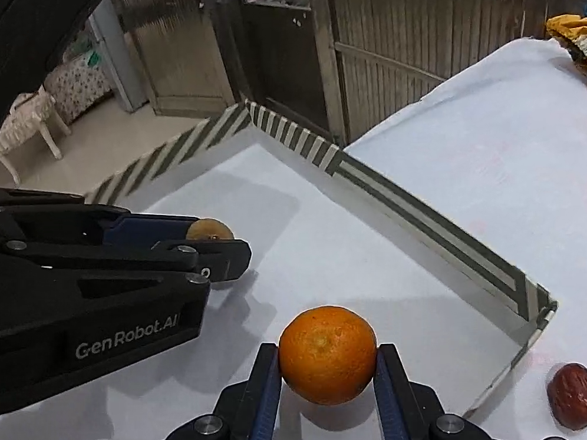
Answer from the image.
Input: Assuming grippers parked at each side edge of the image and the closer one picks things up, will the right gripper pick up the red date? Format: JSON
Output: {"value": "yes"}
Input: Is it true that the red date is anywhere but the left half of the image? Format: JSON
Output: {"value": "yes"}
